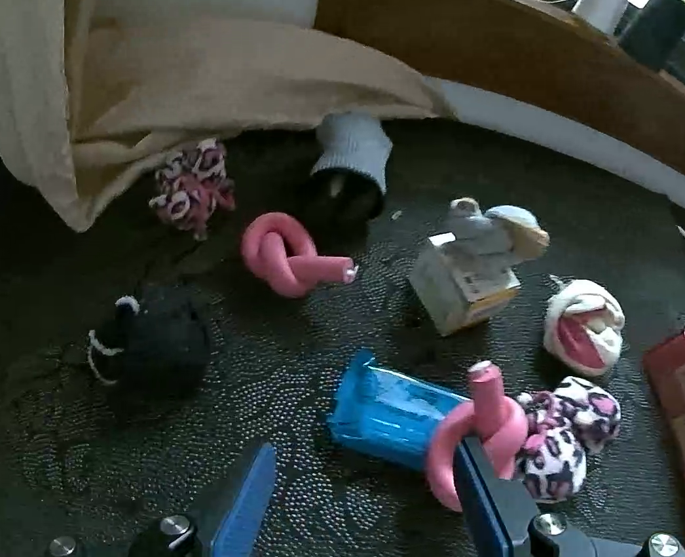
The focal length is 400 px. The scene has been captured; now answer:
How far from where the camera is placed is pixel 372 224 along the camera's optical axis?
0.301 m

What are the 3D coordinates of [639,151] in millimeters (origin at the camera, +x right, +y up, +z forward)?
(390, 190, 417)

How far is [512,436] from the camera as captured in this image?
173mm

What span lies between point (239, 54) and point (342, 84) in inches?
3.74

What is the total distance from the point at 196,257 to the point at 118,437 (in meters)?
0.127

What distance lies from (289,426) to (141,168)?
0.739ft

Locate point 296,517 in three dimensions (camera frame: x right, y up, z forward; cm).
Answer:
(-2.5, -12.1, 17.9)

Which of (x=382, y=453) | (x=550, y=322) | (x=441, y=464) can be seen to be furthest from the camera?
(x=550, y=322)

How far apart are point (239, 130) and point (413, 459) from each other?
0.924 ft

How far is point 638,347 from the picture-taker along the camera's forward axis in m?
0.282

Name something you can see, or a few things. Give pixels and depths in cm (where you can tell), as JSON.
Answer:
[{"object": "pink knotted tube", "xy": [478, 431]}, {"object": "black sock", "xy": [154, 339], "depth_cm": 18.4}, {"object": "curtain", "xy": [161, 77], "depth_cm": 27.3}, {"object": "blue packet", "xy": [389, 418], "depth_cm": 19.9}, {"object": "leopard-print sock ball", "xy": [560, 438], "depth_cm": 18.7}, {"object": "grey sock", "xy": [351, 162], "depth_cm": 26.2}]

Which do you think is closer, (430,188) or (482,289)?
(482,289)

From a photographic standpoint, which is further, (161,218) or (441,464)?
(161,218)

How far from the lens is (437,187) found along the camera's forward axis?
13.35 inches

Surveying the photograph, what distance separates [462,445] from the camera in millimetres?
107

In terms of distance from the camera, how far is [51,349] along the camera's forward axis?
20.7 cm

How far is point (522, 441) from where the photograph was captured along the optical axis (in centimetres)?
17.8

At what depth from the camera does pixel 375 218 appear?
304 mm
